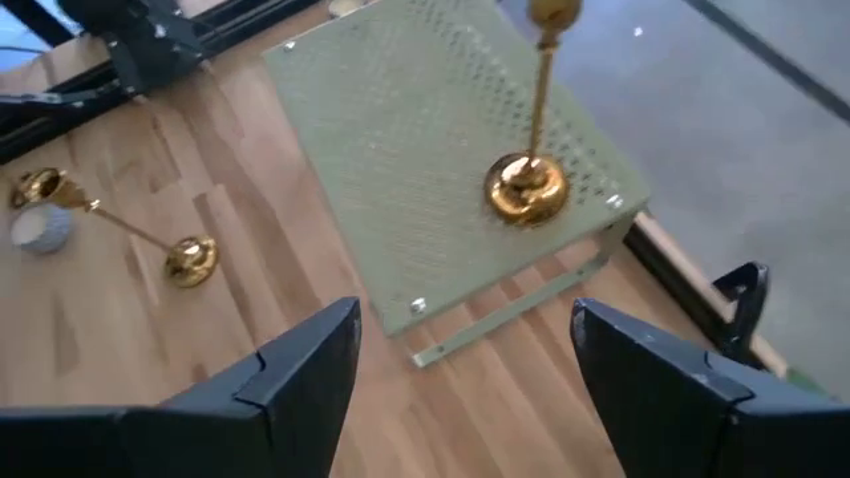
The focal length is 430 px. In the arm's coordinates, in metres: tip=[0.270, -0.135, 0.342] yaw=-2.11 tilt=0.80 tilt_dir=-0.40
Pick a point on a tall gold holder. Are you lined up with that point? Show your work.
Tall gold holder: pixel (526, 183)
Going straight down, the gripper lands at: (495, 406)
Gap right in the image ≈ 0.035 m
Gap up in the image ≈ 0.148 m
Image right, in the arm's axes = (cos(yaw), sin(yaw)) = (cos(-2.11), sin(-2.11)) = (-0.513, -0.858)
Image up, in the arm's axes = (-sin(yaw), cos(yaw)) = (0.858, -0.513)
Move = gap right × image right + gap up × image up = 0.035 × (-0.513, -0.858) + 0.148 × (0.858, -0.513) = (0.109, -0.106) m
Target = tip + move = (0.270, -0.135) + (0.109, -0.106) = (0.379, -0.241) m
Distance to move = √(0.109² + (-0.106)²) = 0.152 m
Lined up (within 0.02 m)? 0.152 ≥ 0.02, so no
